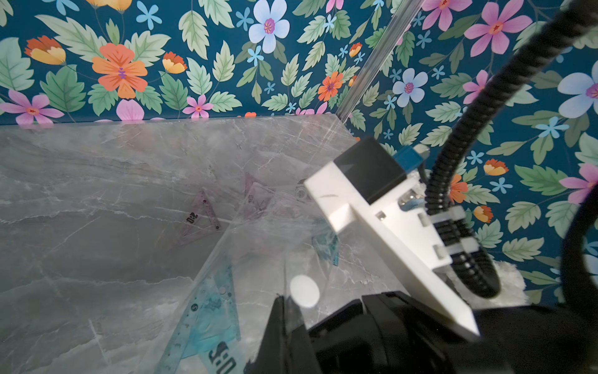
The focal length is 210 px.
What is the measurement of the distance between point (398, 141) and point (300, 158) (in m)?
0.320

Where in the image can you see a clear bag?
(259, 259)

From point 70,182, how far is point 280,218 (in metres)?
0.310

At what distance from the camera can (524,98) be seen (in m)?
0.404

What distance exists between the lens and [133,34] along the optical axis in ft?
1.041

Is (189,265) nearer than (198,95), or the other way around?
(189,265)

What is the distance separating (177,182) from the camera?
35.0 cm

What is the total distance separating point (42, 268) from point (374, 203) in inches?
13.84

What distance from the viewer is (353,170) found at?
0.344ft

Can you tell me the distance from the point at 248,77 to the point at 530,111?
1.867ft

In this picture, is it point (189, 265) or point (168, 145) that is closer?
point (189, 265)

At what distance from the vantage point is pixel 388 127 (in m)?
0.625

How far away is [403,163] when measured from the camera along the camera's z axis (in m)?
0.106

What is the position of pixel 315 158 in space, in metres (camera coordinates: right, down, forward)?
(0.065, -0.068, 0.521)

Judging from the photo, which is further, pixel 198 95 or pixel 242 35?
pixel 198 95

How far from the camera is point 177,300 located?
26.2 centimetres

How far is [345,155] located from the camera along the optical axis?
0.108 metres

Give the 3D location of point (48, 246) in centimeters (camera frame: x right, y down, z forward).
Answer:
(-28.3, 6.5, 24.5)
